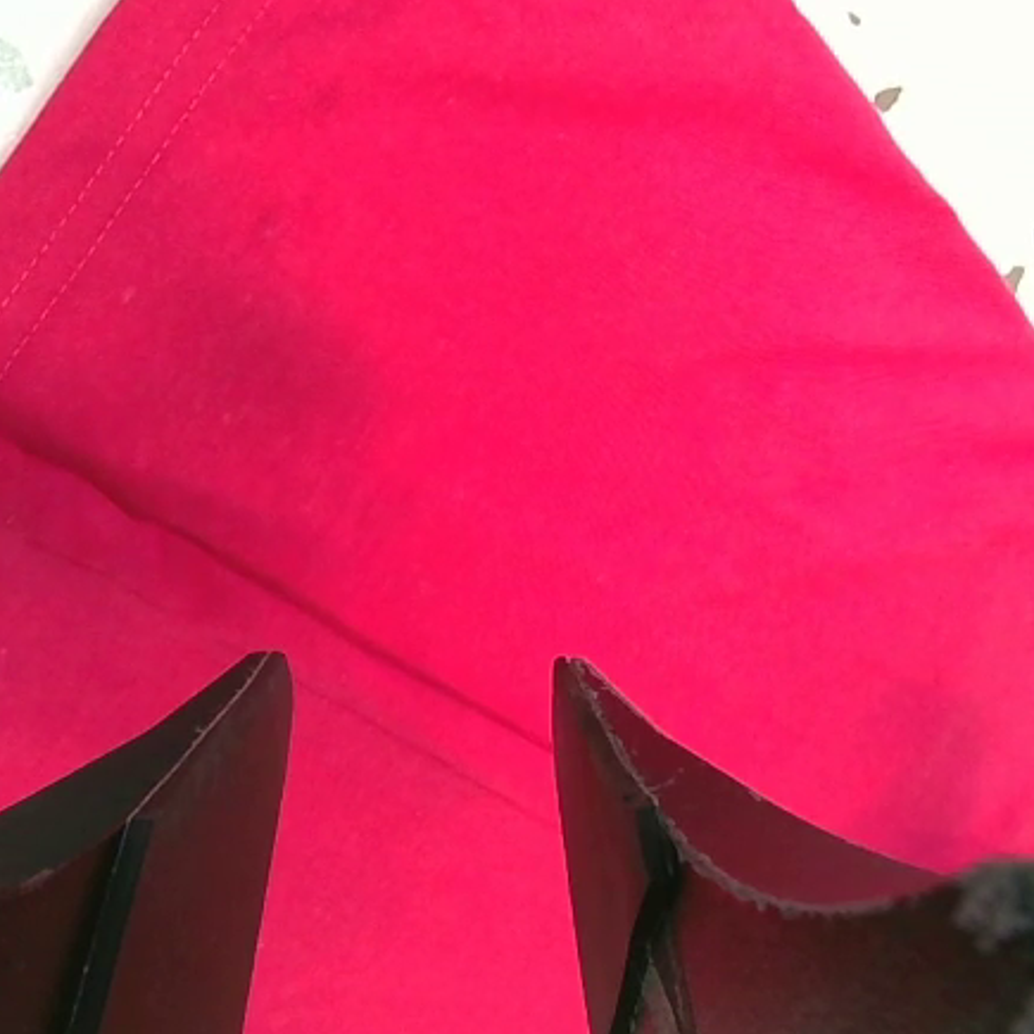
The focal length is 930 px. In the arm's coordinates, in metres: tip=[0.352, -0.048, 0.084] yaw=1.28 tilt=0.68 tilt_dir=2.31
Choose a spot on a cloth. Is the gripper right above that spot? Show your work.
Cloth: at (545, 322)
Going straight down, the gripper lands at: (307, 546)
Error right in the picture ≈ 0.059 m
Error up in the picture ≈ 0.049 m
Picture right, in the arm's axes = (cos(yaw), sin(yaw)) = (cos(1.28), sin(1.28)) = (0.287, 0.958)
Picture up, in the arm's axes = (-sin(yaw), cos(yaw)) = (-0.958, 0.287)
Move = error right * picture right + error up * picture up = 0.059 * (0.287, 0.958) + 0.049 * (-0.958, 0.287) = (-0.030, 0.071) m
Target = tip + move = (0.352, -0.048) + (-0.030, 0.071) = (0.322, 0.023) m
Length of the move = sqrt((-0.030)^2 + 0.071^2) = 0.077 m
Lined up (within 0.02 m)? 0.077 >= 0.02, so no
